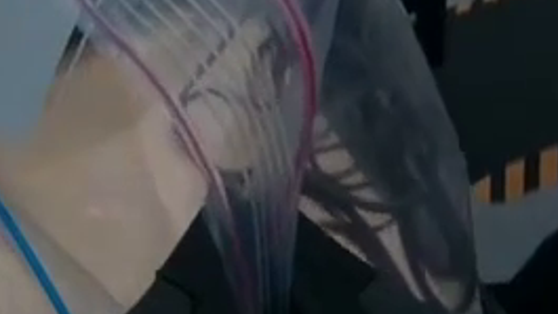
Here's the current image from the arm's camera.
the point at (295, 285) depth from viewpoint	0.079 meters
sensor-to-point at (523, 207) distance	1.168 meters
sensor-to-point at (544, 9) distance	1.463 meters
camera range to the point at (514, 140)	1.255 meters
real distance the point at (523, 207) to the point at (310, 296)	1.161 meters
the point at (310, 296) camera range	0.075 meters
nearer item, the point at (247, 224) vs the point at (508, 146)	the point at (247, 224)
